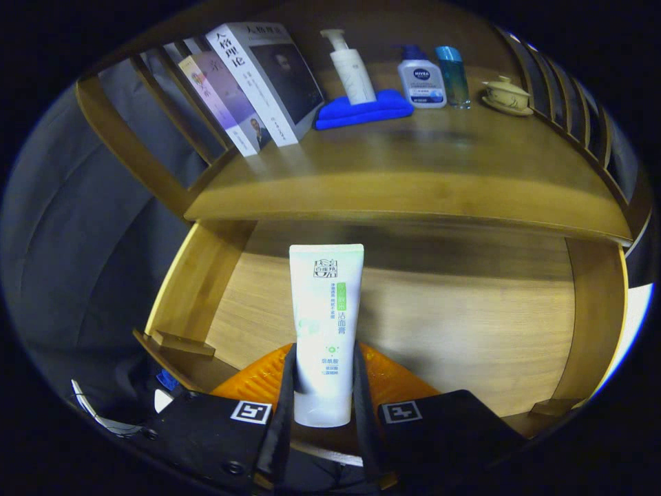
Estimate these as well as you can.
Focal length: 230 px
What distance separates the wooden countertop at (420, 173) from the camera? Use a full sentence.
From where the picture was taken, the wooden countertop at (420, 173) is about 174 mm away.
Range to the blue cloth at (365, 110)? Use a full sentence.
The distance between the lens and the blue cloth at (365, 110) is 247 mm.
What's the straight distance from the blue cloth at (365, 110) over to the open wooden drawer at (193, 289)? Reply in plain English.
Straight-line distance, the blue cloth at (365, 110) to the open wooden drawer at (193, 289): 373 mm.
